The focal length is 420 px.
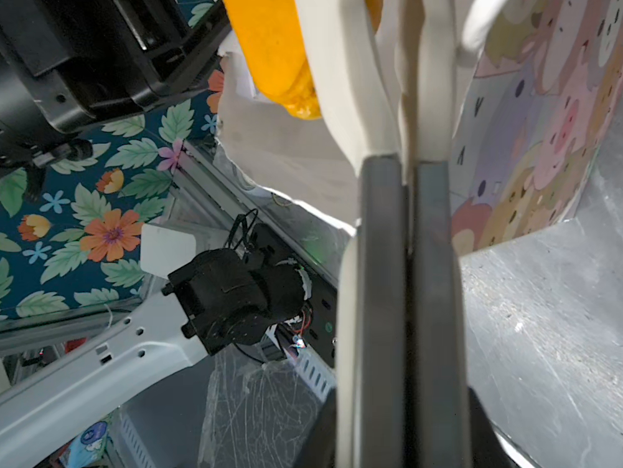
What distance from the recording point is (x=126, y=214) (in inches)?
29.17

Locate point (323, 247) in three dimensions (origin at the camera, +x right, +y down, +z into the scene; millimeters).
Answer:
(21, 13, 525)

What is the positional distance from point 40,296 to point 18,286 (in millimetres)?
36

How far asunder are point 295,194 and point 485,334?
29.5 centimetres

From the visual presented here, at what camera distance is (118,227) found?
74.7 centimetres

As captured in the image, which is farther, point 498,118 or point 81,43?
point 81,43

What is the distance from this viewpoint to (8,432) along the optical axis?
0.39 m

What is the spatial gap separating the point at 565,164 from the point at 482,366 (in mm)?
236

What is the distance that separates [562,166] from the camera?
21.2cm

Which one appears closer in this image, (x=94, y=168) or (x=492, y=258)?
(x=492, y=258)

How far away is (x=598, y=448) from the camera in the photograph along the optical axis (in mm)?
326

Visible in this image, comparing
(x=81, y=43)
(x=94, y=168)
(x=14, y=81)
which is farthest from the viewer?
(x=94, y=168)

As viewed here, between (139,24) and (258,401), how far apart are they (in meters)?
0.52

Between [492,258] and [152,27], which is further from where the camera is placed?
[492,258]

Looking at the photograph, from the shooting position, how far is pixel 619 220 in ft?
0.97

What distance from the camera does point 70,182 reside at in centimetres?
66.4

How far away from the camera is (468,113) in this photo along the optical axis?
0.12m

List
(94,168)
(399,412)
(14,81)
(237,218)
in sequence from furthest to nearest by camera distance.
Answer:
(94,168)
(237,218)
(14,81)
(399,412)

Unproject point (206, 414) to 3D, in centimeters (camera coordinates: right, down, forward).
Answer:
(-14.0, 23.9, 70.1)

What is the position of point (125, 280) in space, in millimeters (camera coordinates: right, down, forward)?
(-300, 64, 808)

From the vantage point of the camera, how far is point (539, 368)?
13.93 inches

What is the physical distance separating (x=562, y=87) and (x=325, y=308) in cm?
39.2

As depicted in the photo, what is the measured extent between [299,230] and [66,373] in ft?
0.84
